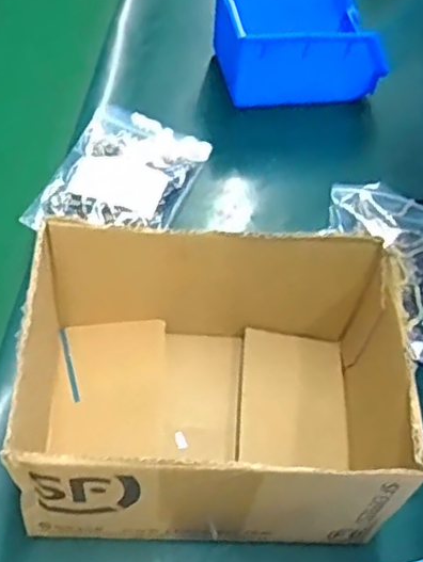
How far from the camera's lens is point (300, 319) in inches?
17.58

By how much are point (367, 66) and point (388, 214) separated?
0.148 m

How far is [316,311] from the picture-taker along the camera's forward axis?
17.31 inches

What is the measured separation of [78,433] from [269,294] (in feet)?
0.486

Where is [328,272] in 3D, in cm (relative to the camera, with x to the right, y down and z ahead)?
(7.0, -0.3, 41.6)

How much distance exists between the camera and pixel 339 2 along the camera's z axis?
0.675m

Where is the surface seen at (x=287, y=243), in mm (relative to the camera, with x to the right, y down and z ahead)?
(44, -19, 403)

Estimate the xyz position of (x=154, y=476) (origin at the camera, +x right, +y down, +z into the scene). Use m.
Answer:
(-0.026, 0.090, 0.302)

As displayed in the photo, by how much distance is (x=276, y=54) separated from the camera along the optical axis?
23.63 inches

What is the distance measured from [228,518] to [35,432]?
0.133 metres

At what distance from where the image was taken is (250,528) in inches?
14.19

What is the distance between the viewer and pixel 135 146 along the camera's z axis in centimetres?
57.5

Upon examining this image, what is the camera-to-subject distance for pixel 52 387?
425 millimetres

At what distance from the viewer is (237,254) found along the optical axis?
0.414 m

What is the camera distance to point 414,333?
0.478 meters
